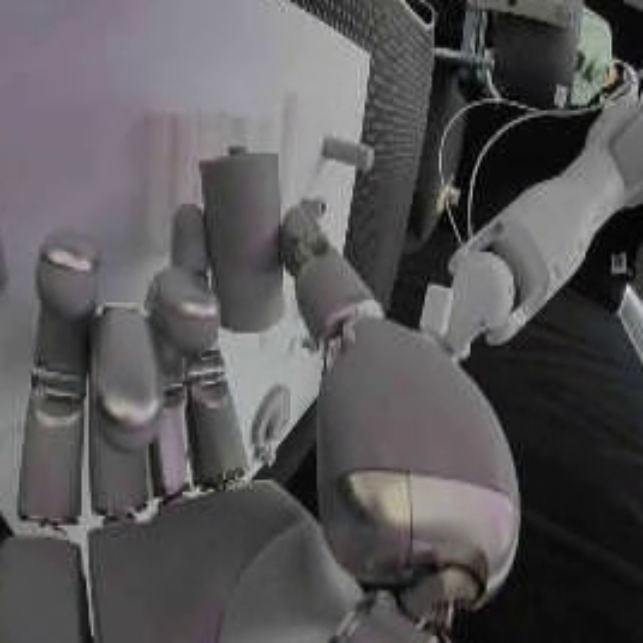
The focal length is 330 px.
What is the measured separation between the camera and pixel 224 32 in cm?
14.0

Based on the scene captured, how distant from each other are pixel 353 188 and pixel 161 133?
279 mm

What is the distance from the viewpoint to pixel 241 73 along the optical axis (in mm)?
160

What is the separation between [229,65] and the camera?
0.494 ft

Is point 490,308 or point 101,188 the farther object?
point 490,308

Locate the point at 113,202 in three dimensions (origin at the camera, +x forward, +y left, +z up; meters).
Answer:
(0.118, 0.091, 0.043)

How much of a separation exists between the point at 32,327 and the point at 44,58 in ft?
0.294

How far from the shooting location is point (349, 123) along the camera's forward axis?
12.04 inches

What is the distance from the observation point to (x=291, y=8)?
180 millimetres

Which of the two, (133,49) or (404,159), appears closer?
(133,49)

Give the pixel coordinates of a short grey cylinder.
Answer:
(241, 233)

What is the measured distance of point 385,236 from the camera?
579 mm

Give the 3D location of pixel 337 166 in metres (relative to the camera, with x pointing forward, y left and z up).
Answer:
(0.307, -0.019, 0.123)

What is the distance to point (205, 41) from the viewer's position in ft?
0.432

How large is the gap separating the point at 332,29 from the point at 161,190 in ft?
0.645

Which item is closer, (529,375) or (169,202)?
(169,202)

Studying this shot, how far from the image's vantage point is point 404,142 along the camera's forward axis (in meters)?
0.532

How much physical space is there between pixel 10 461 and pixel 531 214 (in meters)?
0.527
